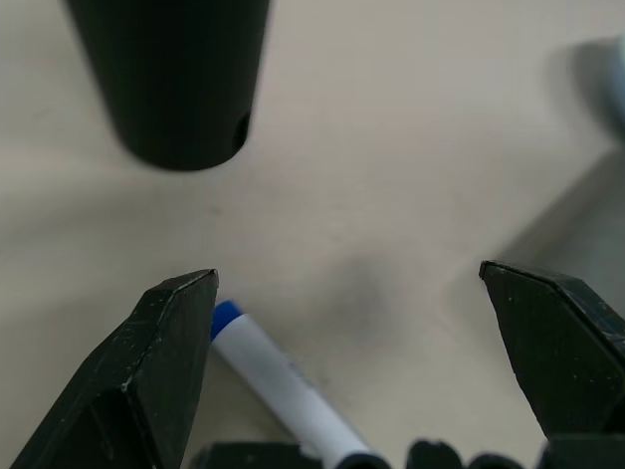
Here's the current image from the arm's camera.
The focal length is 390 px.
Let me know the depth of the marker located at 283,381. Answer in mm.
136 mm
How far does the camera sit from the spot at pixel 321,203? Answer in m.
0.181 m
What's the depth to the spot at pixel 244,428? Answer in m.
0.129 m
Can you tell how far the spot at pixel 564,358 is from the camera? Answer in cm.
7.1 cm
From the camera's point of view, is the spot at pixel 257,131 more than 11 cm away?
Yes
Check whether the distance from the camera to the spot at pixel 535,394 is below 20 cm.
Yes
